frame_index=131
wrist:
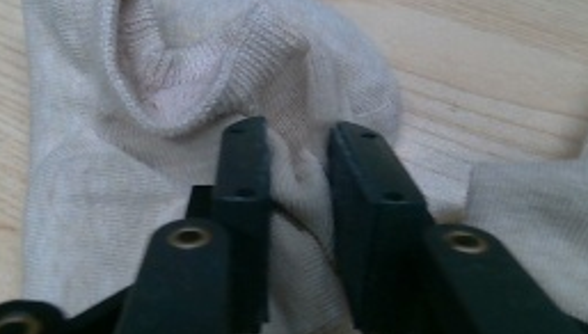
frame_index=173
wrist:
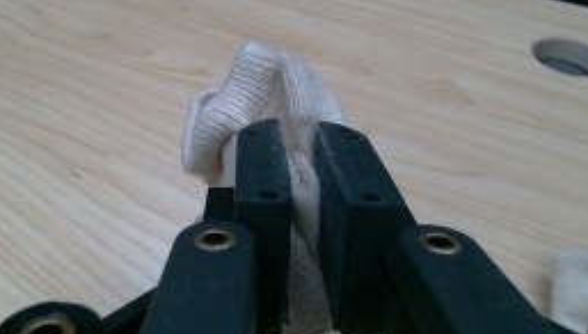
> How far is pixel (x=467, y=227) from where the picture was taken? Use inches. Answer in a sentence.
Pixel (x=467, y=227) appears at a camera distance of 9.9 inches.
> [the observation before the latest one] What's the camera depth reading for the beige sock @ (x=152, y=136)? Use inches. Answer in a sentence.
The camera is separated from the beige sock @ (x=152, y=136) by 3.7 inches.
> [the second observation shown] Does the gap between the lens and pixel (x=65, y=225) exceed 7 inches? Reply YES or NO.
YES
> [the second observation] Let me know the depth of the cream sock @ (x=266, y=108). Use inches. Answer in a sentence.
Measured from the camera, the cream sock @ (x=266, y=108) is 5.1 inches away.
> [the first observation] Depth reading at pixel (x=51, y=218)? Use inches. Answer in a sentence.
From the lens, pixel (x=51, y=218) is about 3.6 inches away.
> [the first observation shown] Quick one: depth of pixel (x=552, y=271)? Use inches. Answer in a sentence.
Pixel (x=552, y=271) sits 3.4 inches from the camera.
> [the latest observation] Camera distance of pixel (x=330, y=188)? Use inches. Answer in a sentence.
Pixel (x=330, y=188) sits 3.5 inches from the camera.
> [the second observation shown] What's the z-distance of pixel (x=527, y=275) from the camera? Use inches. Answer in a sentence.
Pixel (x=527, y=275) has a depth from the camera of 9.2 inches.
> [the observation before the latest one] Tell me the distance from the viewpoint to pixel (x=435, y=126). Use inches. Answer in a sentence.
The camera sees pixel (x=435, y=126) at a depth of 4.9 inches.
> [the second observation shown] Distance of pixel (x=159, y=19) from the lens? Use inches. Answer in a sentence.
Seen from the camera, pixel (x=159, y=19) lies at a depth of 15.1 inches.
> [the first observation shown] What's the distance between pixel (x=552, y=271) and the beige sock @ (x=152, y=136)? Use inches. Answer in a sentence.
As the crow flies, pixel (x=552, y=271) to the beige sock @ (x=152, y=136) is 2.9 inches.
